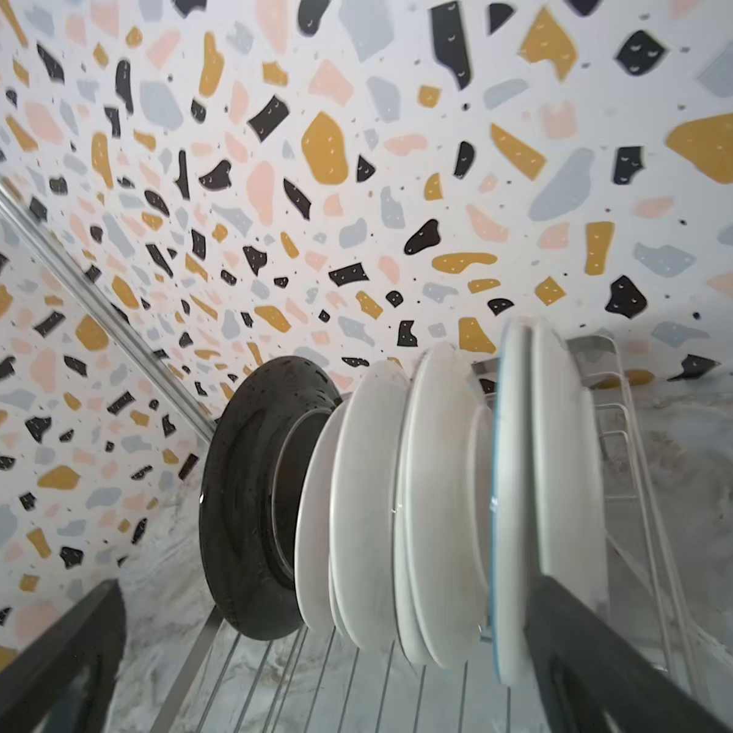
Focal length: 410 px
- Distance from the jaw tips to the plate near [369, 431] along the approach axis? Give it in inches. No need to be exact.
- About 6 in, forward only.
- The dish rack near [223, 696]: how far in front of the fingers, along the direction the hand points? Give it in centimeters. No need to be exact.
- Still 16 cm.
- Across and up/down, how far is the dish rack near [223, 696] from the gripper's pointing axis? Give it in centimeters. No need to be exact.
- Move the gripper 11 cm to the left and 37 cm down.
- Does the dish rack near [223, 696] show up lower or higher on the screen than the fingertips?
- In the 2D image, the dish rack near [223, 696] appears lower than the fingertips.
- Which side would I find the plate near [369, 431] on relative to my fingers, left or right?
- The answer is right.
